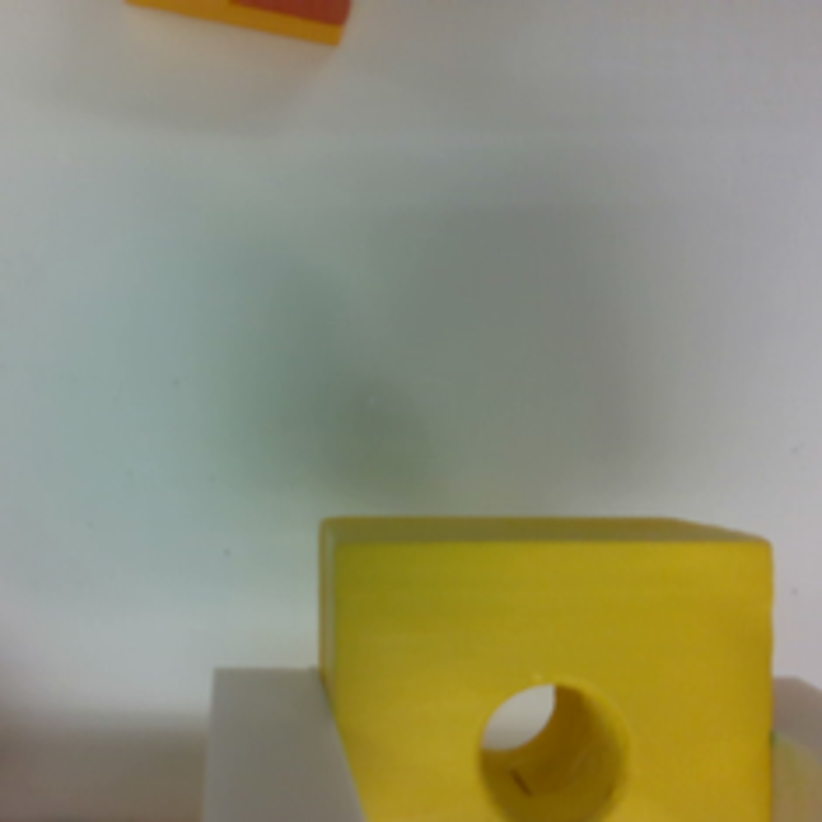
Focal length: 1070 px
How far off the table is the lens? 0.19 m
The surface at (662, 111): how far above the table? 0.00 m
